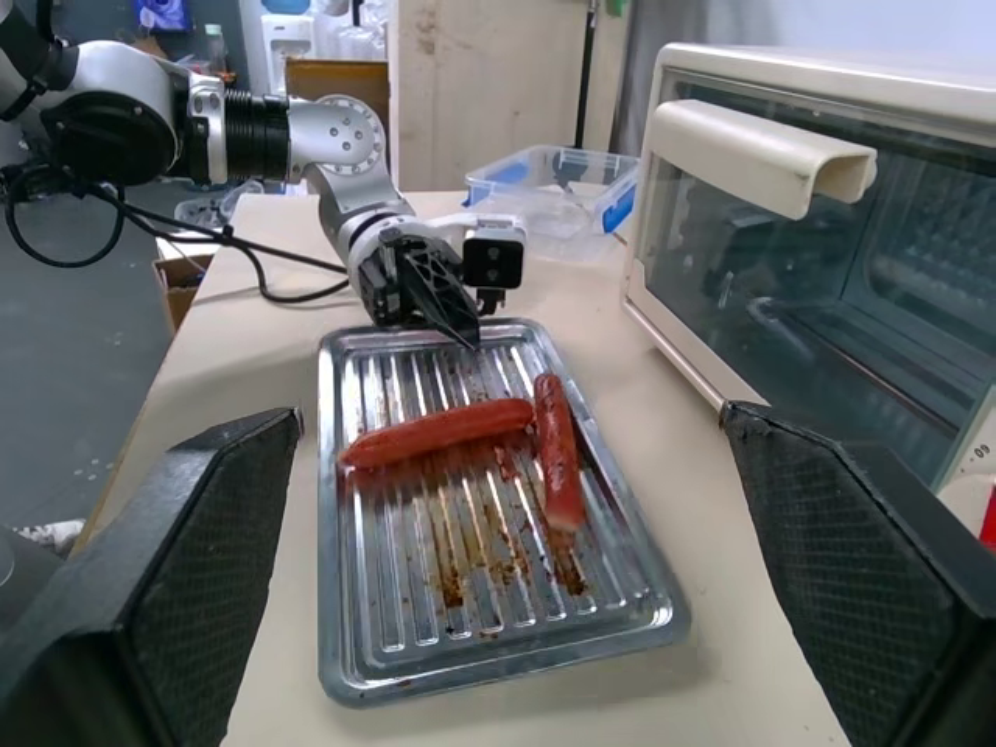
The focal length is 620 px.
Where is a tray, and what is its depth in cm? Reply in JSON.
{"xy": [447, 592], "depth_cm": 26.4}
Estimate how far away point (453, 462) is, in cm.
33.0
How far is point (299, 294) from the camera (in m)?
0.483
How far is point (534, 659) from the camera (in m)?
0.240
